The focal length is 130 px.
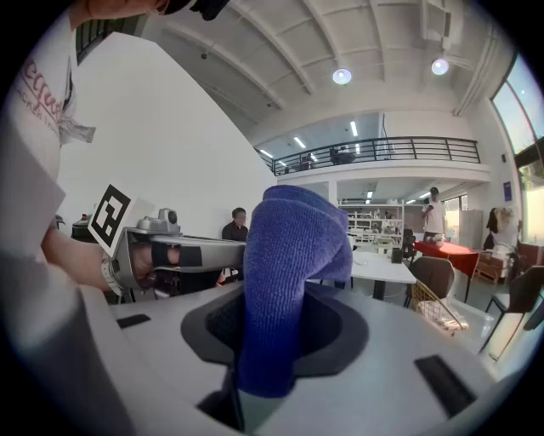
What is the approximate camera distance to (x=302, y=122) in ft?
14.502

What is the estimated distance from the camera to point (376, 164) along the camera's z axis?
2879 millimetres

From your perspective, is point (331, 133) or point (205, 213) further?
point (331, 133)

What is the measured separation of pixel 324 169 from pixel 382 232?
2.596 m

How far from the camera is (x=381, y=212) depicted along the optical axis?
316.9 cm

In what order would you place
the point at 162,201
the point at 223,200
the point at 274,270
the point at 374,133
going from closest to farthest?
the point at 274,270
the point at 162,201
the point at 223,200
the point at 374,133

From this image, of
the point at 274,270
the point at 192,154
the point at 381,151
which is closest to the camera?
the point at 274,270

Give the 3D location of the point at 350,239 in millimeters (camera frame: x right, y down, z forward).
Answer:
(790, 223, 1215)

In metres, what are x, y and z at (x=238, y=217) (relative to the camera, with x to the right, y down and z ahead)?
(-0.513, -0.010, 1.769)

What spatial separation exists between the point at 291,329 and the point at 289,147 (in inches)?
330.96

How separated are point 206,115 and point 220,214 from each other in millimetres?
1500

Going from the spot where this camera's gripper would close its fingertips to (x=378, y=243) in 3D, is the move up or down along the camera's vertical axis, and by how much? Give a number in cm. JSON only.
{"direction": "down", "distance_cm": 85.8}

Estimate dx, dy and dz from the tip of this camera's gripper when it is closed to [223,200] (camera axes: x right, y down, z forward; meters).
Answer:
(-0.754, -0.318, 1.729)

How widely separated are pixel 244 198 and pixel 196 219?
0.897 meters

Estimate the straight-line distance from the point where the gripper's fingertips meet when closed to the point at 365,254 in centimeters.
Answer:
144.2

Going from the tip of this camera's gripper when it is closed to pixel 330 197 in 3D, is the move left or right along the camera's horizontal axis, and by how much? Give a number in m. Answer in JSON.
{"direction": "right", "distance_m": 1.771}

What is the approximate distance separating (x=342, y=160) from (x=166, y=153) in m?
4.808

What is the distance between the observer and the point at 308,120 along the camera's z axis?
13.978 ft

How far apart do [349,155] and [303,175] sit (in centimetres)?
179.0

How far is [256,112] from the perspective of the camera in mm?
5220

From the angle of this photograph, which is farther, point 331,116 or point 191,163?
point 331,116

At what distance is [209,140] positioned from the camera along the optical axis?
1.550 metres

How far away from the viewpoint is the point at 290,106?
15.180 feet

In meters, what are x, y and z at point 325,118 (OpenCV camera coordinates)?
(1.903, -3.698, 3.884)

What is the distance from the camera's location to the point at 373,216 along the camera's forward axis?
325.5cm

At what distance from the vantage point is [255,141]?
601.0cm

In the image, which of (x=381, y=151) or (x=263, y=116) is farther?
(x=263, y=116)
